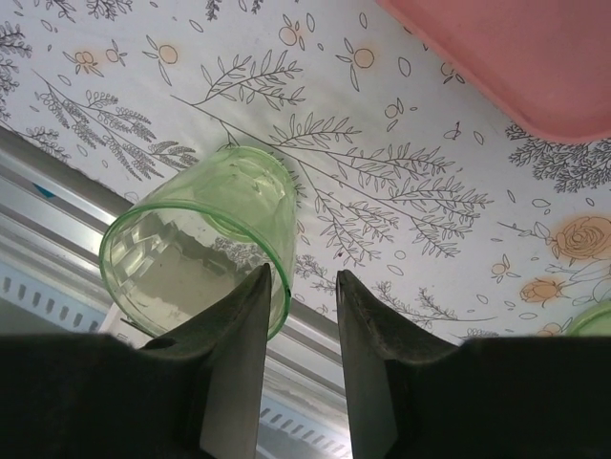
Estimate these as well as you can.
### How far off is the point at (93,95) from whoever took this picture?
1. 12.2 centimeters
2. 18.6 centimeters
2

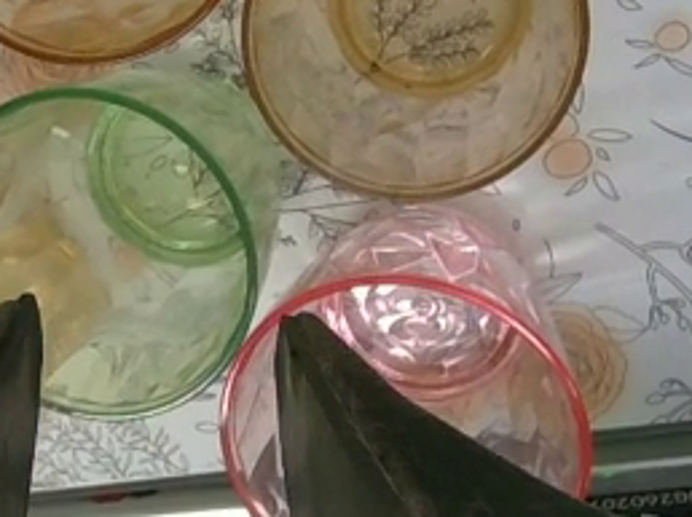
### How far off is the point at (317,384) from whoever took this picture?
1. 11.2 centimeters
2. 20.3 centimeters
1

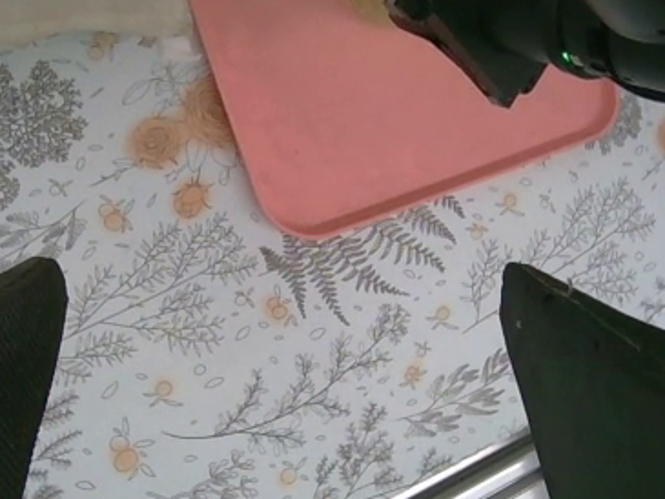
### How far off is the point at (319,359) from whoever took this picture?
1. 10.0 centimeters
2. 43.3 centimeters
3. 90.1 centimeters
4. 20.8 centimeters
2

